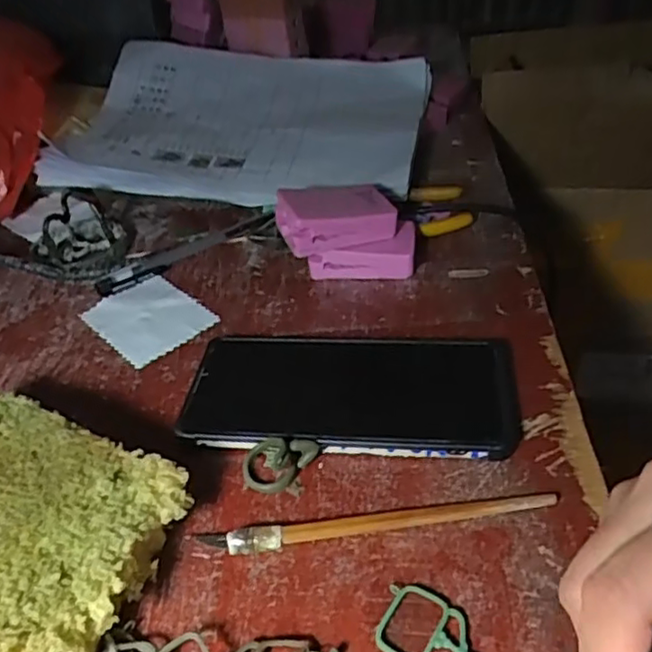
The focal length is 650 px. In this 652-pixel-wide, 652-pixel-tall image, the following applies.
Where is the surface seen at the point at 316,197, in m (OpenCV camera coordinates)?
(-0.006, -0.087, 0.440)

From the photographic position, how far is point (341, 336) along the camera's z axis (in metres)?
0.39

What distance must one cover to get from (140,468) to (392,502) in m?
0.11

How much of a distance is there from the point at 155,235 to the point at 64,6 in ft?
0.84

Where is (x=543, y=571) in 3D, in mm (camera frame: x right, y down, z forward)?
(87, 98, 258)

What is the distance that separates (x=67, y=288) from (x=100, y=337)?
0.222 ft

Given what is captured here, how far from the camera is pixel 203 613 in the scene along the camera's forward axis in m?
0.26

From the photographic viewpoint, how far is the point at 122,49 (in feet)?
2.12

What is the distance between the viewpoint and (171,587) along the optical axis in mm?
268

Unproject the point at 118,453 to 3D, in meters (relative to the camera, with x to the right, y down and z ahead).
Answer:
(-0.089, 0.054, 0.277)

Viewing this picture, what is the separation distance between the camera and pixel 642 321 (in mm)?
687

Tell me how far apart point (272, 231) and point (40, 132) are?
21.1 centimetres

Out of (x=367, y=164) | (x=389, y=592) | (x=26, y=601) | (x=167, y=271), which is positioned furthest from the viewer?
(x=367, y=164)

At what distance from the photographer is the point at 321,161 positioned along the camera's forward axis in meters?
0.56

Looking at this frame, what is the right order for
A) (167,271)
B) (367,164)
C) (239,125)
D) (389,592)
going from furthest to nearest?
(239,125) > (367,164) > (167,271) > (389,592)

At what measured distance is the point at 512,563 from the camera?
0.26 meters

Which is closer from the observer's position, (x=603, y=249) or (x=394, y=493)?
(x=394, y=493)

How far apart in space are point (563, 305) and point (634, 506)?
0.52m

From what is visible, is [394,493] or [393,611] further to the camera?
[394,493]

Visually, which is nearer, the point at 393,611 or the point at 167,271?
the point at 393,611

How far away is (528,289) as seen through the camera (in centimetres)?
40.2

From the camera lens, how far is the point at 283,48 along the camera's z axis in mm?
659
